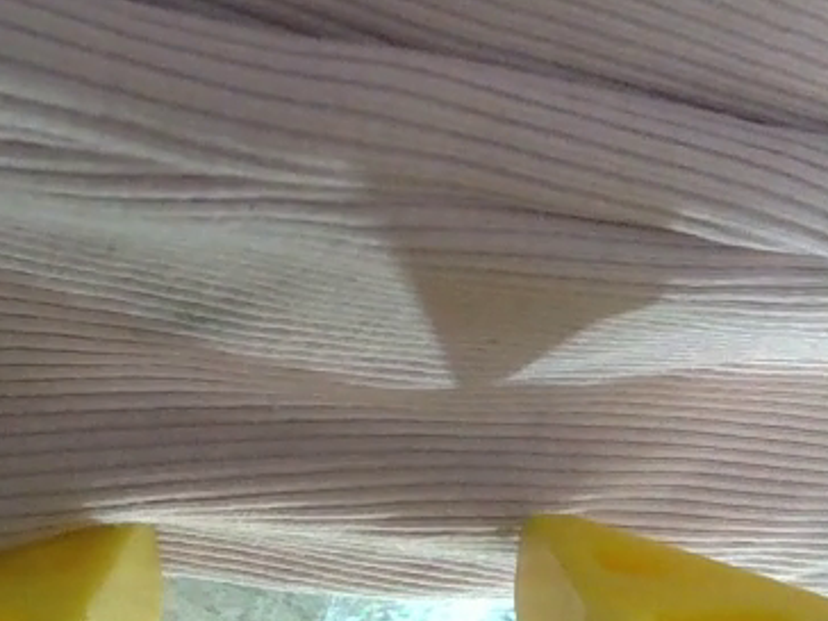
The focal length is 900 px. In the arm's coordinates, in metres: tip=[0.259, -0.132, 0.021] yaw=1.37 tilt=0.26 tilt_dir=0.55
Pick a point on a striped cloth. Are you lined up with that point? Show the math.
Striped cloth: pixel (326, 130)
Spot straight below the gripper: (335, 552)
Gap right in the picture: about 0.001 m
Gap up in the picture: about 0.050 m
Picture right, in the arm's axes = (cos(yaw), sin(yaw)) = (cos(1.37), sin(1.37)) = (0.199, 0.980)
Picture up, in the arm's axes = (-sin(yaw), cos(yaw)) = (-0.980, 0.199)
Move = gap right * picture right + gap up * picture up = 0.001 * (0.199, 0.980) + 0.050 * (-0.980, 0.199) = (-0.049, 0.011) m
Target = tip + move = (0.259, -0.132) + (-0.049, 0.011) = (0.210, -0.121) m
Length of the move = sqrt((-0.049)^2 + 0.011^2) = 0.050 m
Lined up (within 0.02 m)? 0.050 >= 0.02, so no
